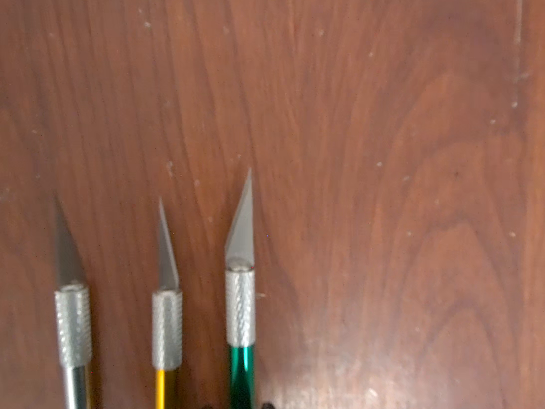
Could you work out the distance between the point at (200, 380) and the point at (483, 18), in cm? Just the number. 13
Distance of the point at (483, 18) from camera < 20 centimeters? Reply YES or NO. YES
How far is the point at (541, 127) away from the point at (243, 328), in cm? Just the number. 10
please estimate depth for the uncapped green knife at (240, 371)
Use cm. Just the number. 9
